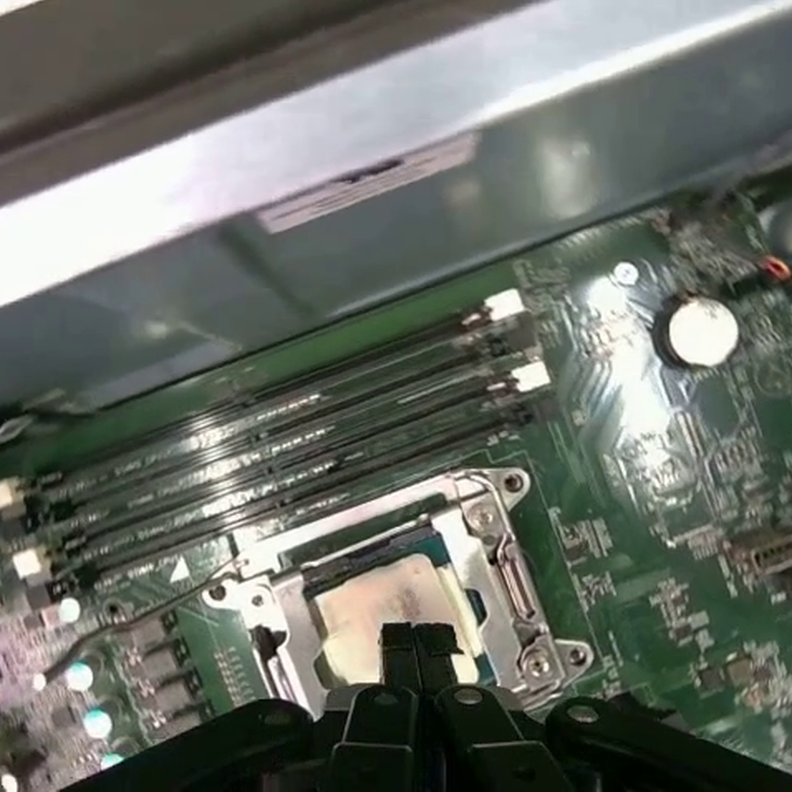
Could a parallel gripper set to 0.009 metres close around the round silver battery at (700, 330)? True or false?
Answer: False
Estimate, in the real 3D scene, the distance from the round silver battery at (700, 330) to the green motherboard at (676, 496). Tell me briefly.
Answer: About 0.049 metres.
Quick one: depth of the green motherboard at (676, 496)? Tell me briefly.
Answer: 0.196 metres.
